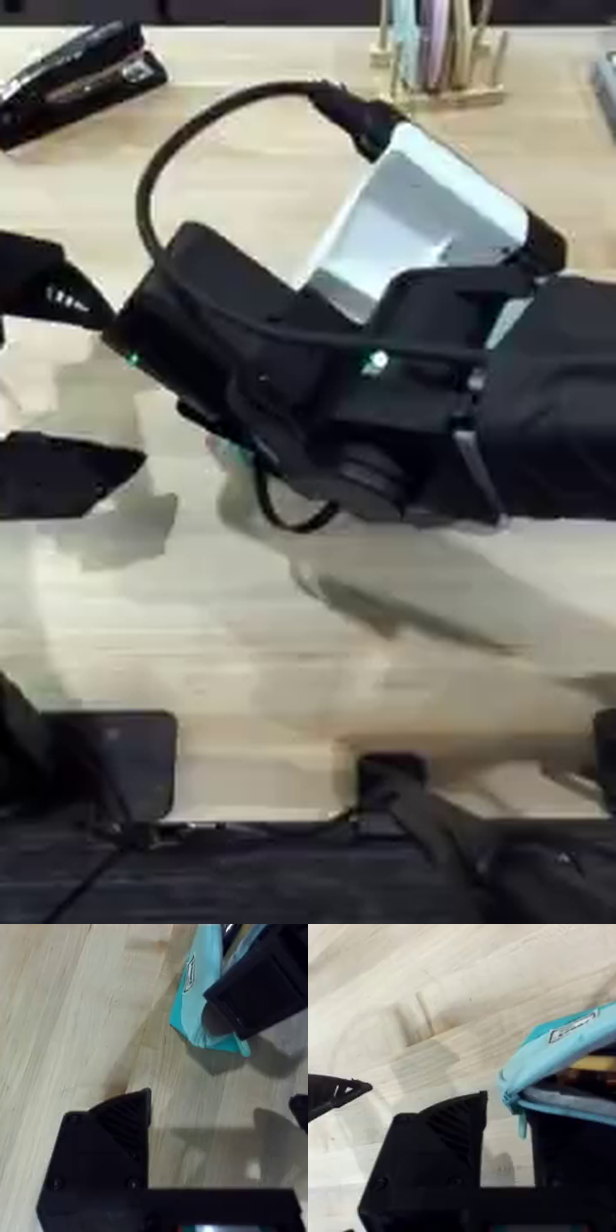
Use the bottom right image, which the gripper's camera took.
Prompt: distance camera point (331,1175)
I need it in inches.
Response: 17.7 inches.

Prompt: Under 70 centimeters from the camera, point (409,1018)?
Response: Yes.

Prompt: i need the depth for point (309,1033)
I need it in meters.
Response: 0.425 meters.

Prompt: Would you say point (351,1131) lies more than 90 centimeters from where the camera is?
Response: No.

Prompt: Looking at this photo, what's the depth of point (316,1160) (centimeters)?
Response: 46.5 centimeters.

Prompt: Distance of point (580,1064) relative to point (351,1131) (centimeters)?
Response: 30.6 centimeters.

